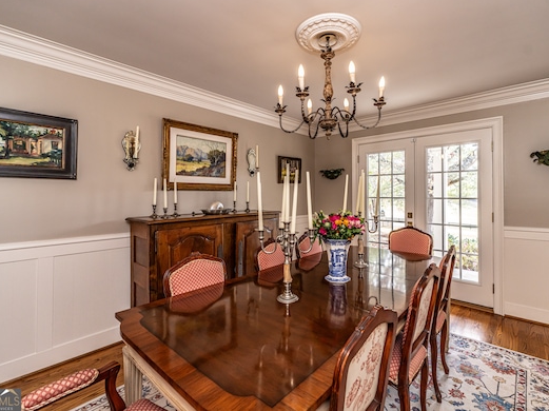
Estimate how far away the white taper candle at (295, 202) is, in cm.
142.3
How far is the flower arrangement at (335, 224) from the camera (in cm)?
182.0
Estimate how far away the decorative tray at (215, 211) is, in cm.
286.4
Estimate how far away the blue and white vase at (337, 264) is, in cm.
185.0
